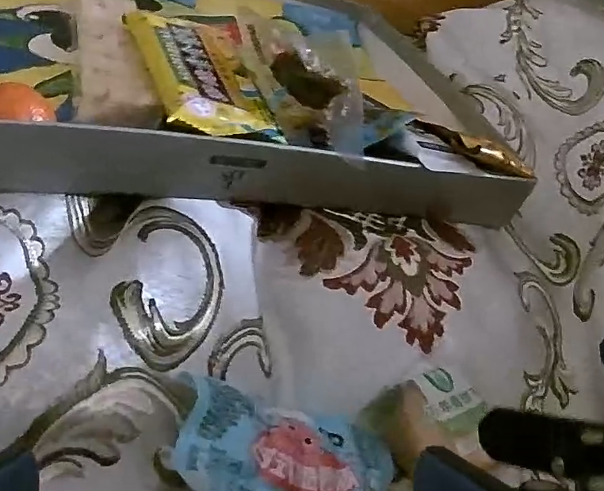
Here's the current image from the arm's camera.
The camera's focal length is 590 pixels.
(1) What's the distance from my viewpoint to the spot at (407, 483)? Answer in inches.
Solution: Approx. 8.6 in
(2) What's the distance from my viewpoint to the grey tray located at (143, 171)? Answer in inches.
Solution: Approx. 8.9 in
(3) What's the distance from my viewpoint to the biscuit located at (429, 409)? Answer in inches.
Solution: Approx. 8.6 in
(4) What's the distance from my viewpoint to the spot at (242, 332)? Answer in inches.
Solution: Approx. 8.6 in
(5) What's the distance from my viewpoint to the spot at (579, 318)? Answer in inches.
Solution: Approx. 11.8 in
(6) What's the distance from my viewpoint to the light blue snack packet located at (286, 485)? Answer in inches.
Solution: Approx. 7.1 in
